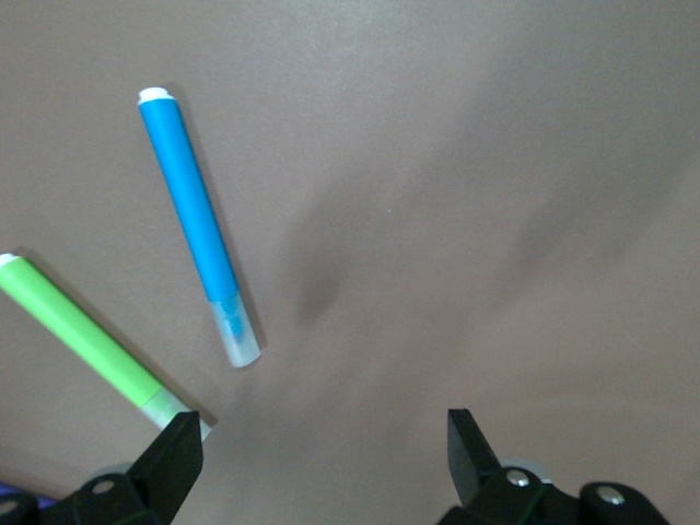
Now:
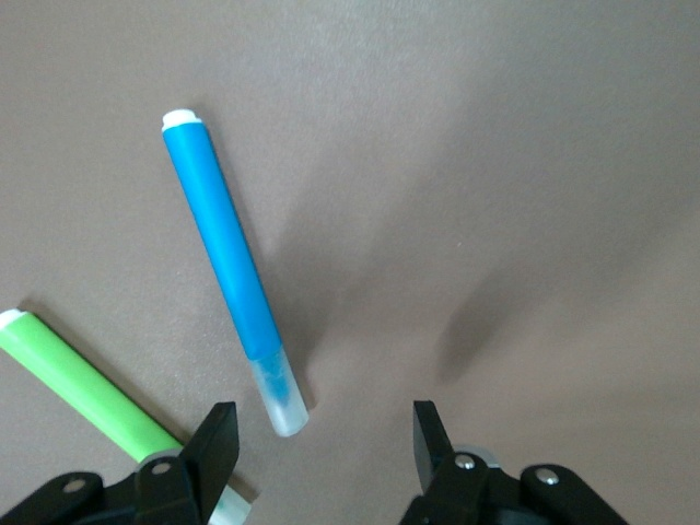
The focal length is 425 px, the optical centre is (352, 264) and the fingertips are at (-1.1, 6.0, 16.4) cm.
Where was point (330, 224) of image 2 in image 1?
[282, 191]
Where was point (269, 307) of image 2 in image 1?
[228, 259]
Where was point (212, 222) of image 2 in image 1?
[180, 184]
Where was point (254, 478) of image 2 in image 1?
[213, 406]
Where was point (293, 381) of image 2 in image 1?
[247, 321]
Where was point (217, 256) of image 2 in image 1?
[184, 214]
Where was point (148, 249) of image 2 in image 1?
[126, 206]
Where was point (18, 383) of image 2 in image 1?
[11, 319]
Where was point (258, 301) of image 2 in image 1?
[219, 254]
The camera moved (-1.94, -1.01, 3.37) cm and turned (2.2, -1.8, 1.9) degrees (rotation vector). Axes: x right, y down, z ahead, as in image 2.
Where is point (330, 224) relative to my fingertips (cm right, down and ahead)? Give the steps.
In image 1: (282, 191)
Lens distortion: small
Corrected for the turn = (282, 191) rotated by (-2.2, 1.8, -1.9) degrees = (294, 210)
Shift in x = 294 - 330 = -36 px
Pixels from centre = 294 - 352 = -58 px
Depth = (focal length * move right - pixels from centre * move ahead) / shift = (425 * (-1.94) - (-58) * 3.37) / (-36) = (-824.5 - (-195.46)) / (-36) = -629.04 / (-36) = 17.5 cm
Right of the camera = (x - centre x) * depth / focal length = (330 - 352) * 17.5 / 425 = -0.9 cm
Down from the camera = (y - centre y) * depth / focal length = (224 - 264) * 17.5 / 425 = -1.6 cm
From the fingertips = (right, down, depth) - fingertips = (-0.9, -1.6, 17.5) - (-1.1, 6.0, 16.4) = (0.2, -7.6, 1.1) cm
Is that point where the fingertips would close? no
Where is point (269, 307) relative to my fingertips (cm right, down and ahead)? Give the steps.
In image 1: (228, 259)
Lens distortion: small
Corrected for the turn = (228, 259) rotated by (-2.2, 1.8, -1.9) degrees = (242, 279)
Shift in y = 279 - 307 = -28 px
Pixels from centre = 279 - 264 = 15 px
Depth = (focal length * move down - pixels from centre * move ahead) / shift = (425 * (-1.01) - 15 * 3.37) / (-28) = (-429.25 - 50.55) / (-28) = -479.8 / (-28) = 17.1 cm
Right of the camera = (x - centre x) * depth / focal length = (269 - 352) * 17.1 / 425 = -3.3 cm
Down from the camera = (y - centre y) * depth / focal length = (307 - 264) * 17.1 / 425 = 1.7 cm
From the fingertips = (right, down, depth) - fingertips = (-3.3, 1.7, 17.1) - (-1.1, 6.0, 16.4) = (-2.2, -4.3, 0.7) cm
Is that point where the fingertips would close? no
